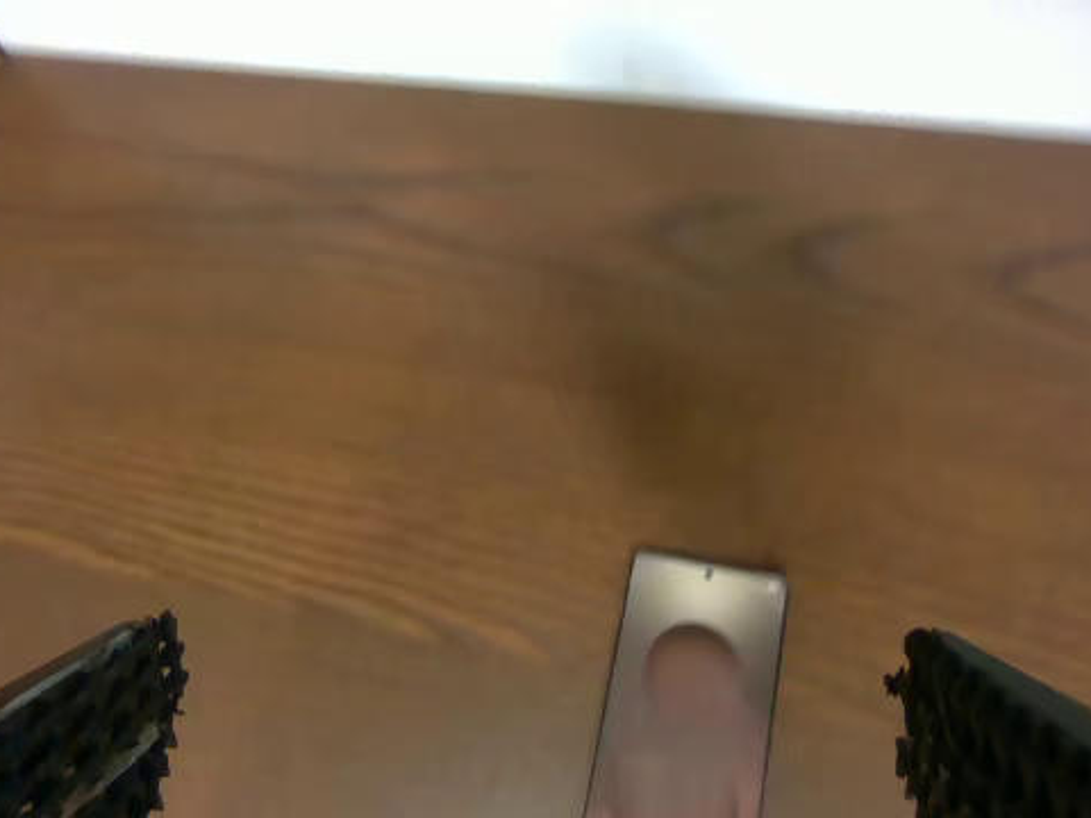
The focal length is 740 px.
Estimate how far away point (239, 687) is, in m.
0.372
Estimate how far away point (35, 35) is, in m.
0.542
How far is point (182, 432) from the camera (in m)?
0.428
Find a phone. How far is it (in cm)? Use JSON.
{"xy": [683, 746], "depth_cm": 33.4}
